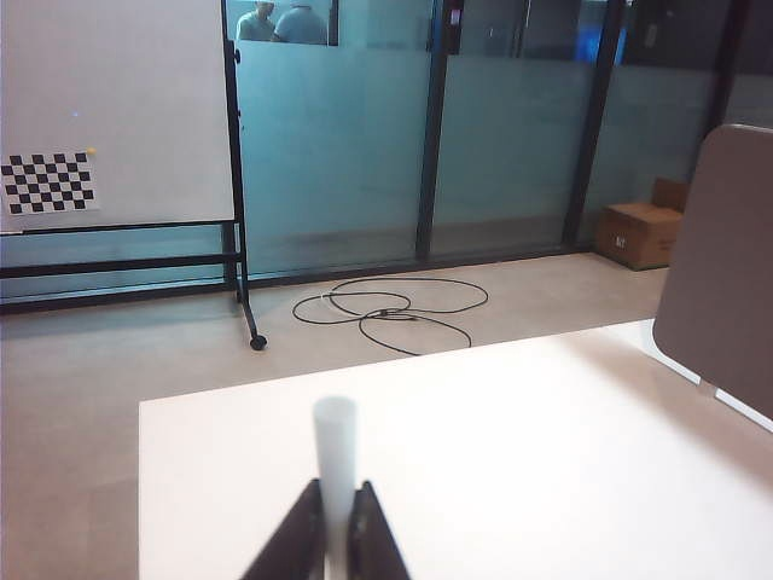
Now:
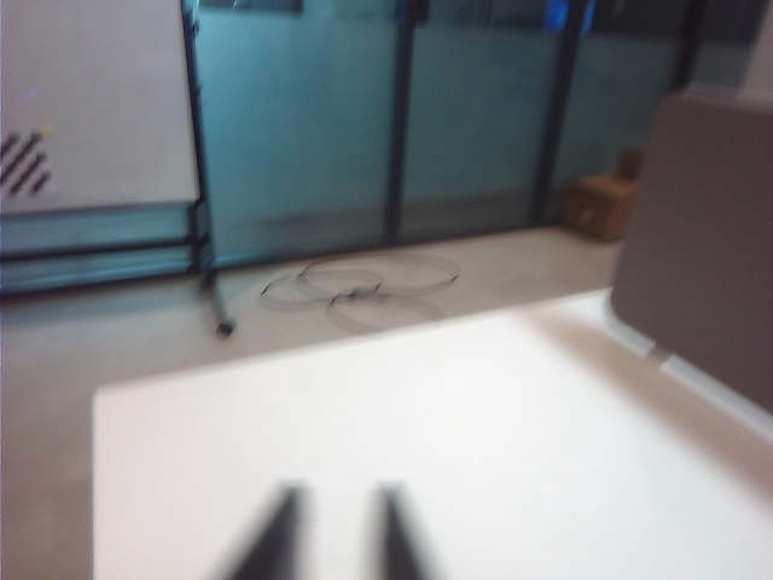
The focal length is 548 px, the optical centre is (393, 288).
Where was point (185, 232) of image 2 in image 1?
[219, 250]
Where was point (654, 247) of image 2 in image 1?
[700, 277]
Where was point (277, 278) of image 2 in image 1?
[307, 296]
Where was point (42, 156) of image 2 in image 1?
[86, 175]
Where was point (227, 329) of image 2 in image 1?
[258, 344]
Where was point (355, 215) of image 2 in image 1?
[385, 237]
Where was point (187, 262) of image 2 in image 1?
[221, 278]
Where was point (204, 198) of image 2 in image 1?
[239, 217]
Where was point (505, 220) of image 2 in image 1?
[535, 245]
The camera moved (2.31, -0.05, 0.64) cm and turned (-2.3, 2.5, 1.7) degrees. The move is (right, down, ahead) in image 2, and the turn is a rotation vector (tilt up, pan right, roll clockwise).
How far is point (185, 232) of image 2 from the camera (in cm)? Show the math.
Match in image 1: (219, 250)
Lens distortion: small
Without the rotation = (219, 250) rotated by (2.3, -2.5, -1.7) degrees = (190, 233)
Parallax in x = 190 - 185 = 5 px, too small to triangulate
Depth: about 239.5 cm
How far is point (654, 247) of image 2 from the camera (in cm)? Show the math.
Match in image 1: (700, 277)
Lens distortion: small
Without the rotation = (700, 277) rotated by (2.3, -2.5, -1.7) degrees = (669, 247)
Parallax in x = 669 - 654 = 15 px
Pixels from centre = 669 - 393 = 276 px
Depth = (focal length * move right - pixels from centre * move ahead) / parallax = (548 * 2.31 - 276 * 0.64) / 15 = (1265.88 - 176.64) / 15 = 1089.24 / 15 = 72.6 cm
